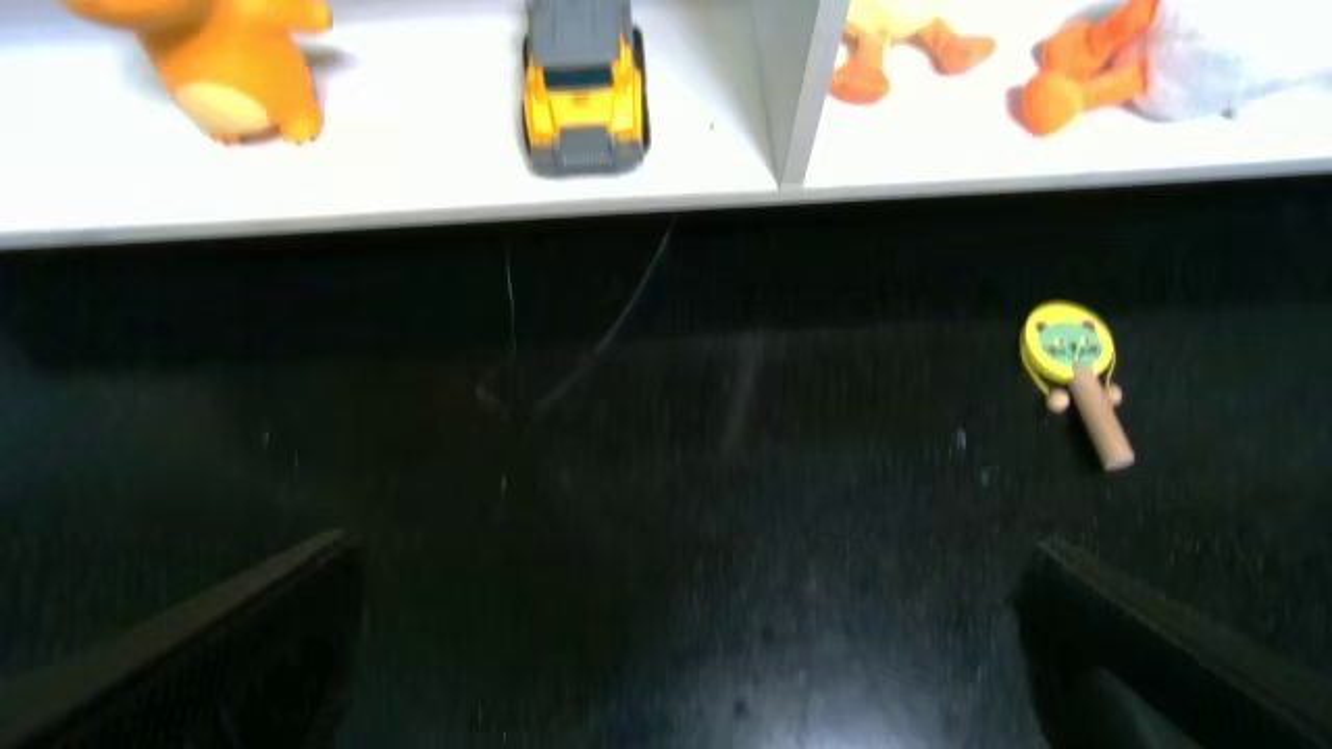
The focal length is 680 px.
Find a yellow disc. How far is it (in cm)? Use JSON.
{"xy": [1066, 333], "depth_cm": 40.1}
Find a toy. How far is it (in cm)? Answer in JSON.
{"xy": [229, 61], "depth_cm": 30.4}
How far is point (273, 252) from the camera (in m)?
0.434
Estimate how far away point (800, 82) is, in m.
0.294
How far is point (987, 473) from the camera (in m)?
0.377
